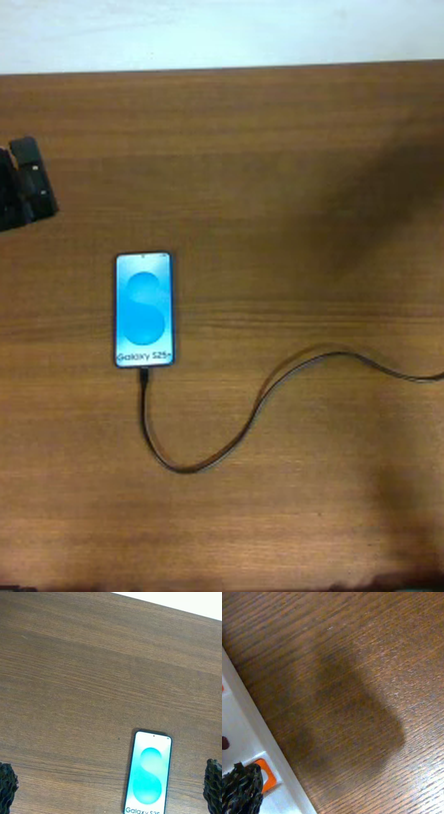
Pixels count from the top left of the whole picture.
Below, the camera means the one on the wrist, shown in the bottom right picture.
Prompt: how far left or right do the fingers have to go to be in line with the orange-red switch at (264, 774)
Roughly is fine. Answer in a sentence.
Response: Measured left/right from the fingertips, the orange-red switch at (264, 774) sits 2 in to the left.

